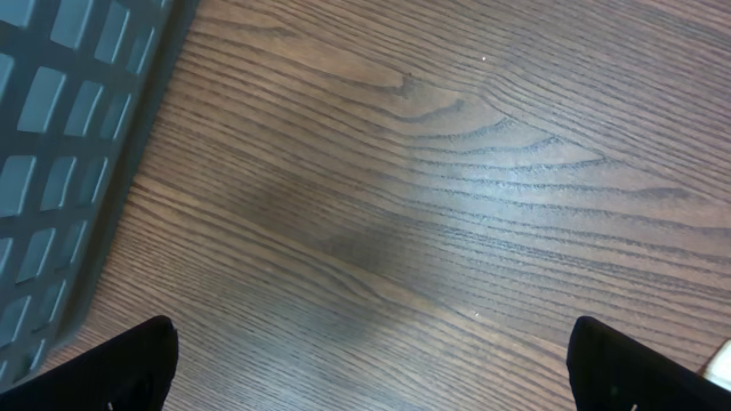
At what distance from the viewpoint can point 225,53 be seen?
23.6 centimetres

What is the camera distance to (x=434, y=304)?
23.8cm

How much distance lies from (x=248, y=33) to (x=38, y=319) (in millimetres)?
200

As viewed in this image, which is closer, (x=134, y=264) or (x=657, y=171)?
(x=657, y=171)

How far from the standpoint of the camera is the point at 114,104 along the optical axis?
0.186 m

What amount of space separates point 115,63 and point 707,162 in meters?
0.330

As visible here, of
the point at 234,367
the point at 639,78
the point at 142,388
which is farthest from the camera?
the point at 234,367

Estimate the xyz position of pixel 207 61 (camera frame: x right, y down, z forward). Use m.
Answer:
(-0.102, -0.094, 0.237)

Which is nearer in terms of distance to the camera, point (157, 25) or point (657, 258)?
point (157, 25)

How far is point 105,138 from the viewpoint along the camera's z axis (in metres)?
0.189

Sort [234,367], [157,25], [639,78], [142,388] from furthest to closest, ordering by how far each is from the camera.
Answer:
[234,367]
[639,78]
[157,25]
[142,388]

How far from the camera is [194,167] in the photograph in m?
0.243

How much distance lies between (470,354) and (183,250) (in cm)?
20.1

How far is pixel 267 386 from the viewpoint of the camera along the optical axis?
25.0 cm

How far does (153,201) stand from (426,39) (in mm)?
206

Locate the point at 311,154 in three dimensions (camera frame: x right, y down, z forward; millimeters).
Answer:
(-35, -33, 237)

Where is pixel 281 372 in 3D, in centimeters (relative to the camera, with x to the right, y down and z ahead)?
(-5.7, 11.2, 24.8)

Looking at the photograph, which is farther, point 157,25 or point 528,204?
point 528,204

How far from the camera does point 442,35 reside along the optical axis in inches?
8.92

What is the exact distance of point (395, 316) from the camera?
0.788ft

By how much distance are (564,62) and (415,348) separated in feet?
0.660

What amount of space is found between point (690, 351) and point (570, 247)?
0.099 metres

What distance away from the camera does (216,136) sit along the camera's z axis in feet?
0.790
